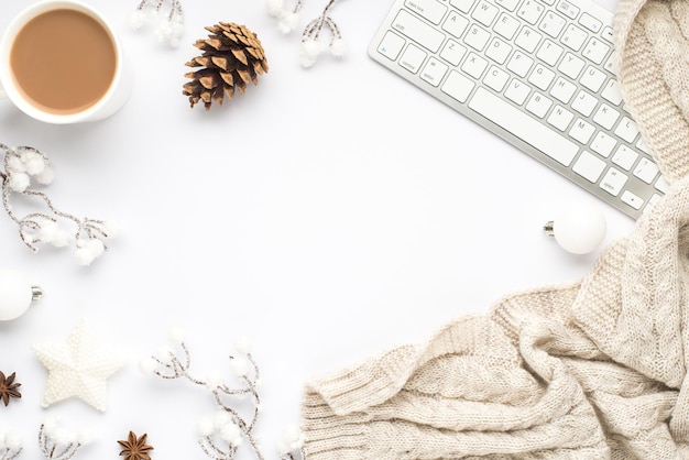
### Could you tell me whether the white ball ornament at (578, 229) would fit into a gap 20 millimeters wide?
no

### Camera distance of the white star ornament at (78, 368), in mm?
909 millimeters

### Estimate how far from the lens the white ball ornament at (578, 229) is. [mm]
887 millimeters

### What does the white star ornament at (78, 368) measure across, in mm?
59 millimeters

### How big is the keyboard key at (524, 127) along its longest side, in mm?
89 millimeters

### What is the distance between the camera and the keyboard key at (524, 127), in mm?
910 millimeters

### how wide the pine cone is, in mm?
55 millimeters

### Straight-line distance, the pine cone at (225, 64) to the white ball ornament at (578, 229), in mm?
289 millimeters

